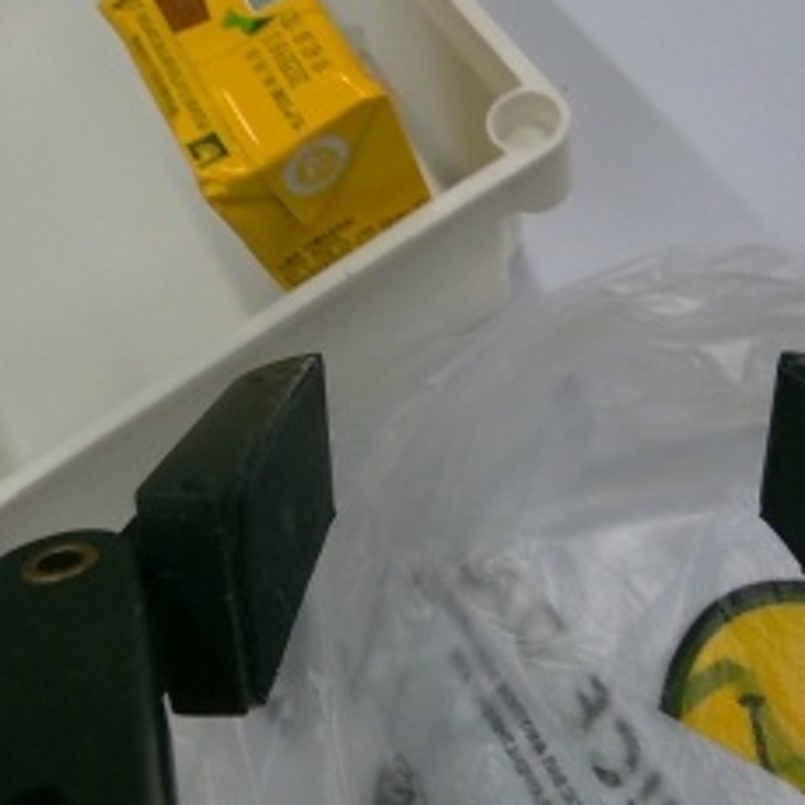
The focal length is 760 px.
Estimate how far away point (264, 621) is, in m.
0.07
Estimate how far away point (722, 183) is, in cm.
24.8
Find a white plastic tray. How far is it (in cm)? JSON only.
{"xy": [61, 302], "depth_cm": 26.8}
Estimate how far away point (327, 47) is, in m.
0.15
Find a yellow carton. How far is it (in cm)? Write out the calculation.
Location: (278, 110)
Opposite edges: (185, 150), (348, 48)
Size in the image = √((348 − 185)² + (150 − 48)²) = 192 px
Actual size ≈ 3.7 cm
Distance from the camera = focal length × actual size ÷ size in the image = 760 × 3.7 ÷ 192 = 14.6 cm
